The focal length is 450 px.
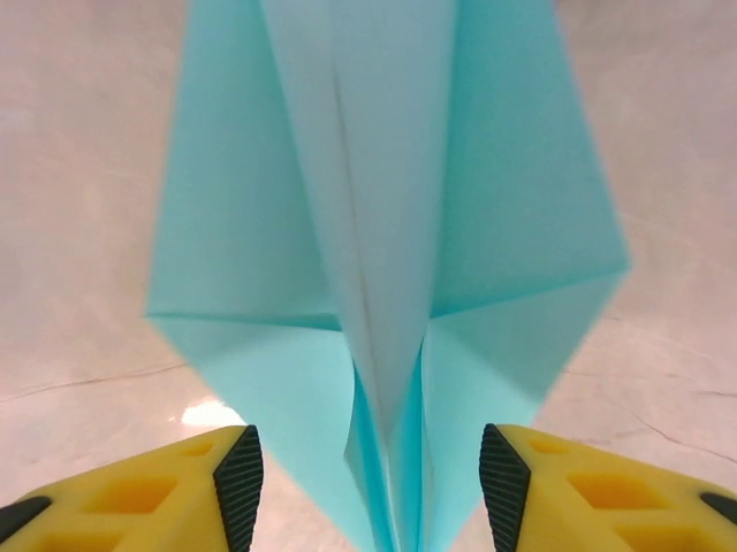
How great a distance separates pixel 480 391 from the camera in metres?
0.13

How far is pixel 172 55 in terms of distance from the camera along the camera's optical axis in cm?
11.7

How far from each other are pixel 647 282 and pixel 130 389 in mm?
155

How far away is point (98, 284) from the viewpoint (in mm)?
133

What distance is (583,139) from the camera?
116 mm

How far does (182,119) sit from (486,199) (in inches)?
3.33

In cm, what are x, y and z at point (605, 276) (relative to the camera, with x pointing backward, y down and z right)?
(-12.4, 0.0, 6.7)

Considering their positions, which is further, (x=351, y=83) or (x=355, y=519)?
(x=355, y=519)

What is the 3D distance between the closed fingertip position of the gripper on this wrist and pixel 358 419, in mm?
45

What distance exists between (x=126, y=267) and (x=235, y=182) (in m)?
0.04

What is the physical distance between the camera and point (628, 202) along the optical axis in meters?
0.12

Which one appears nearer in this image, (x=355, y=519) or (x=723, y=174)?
(x=723, y=174)

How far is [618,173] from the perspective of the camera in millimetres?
117

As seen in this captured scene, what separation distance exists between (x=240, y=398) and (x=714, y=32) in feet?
0.52

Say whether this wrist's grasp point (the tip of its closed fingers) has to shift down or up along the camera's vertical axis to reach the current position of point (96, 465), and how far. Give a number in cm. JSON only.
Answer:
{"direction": "down", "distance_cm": 2.7}

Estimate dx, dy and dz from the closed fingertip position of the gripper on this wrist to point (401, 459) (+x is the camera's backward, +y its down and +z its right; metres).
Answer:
(-0.045, 0.021, 0.010)

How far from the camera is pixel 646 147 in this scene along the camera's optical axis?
11.5 centimetres

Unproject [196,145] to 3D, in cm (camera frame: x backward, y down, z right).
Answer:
(-12.2, -3.6, -4.5)

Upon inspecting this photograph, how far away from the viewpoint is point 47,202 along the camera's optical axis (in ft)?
0.42

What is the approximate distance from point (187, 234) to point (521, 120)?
0.10 metres

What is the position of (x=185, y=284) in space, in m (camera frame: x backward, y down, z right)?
(-0.131, 0.002, -0.052)

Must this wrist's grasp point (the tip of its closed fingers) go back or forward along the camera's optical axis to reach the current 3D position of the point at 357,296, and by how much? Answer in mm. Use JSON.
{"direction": "forward", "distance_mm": 37}

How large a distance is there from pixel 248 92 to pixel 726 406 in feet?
0.53

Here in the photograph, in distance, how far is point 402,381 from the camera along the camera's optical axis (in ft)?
0.44
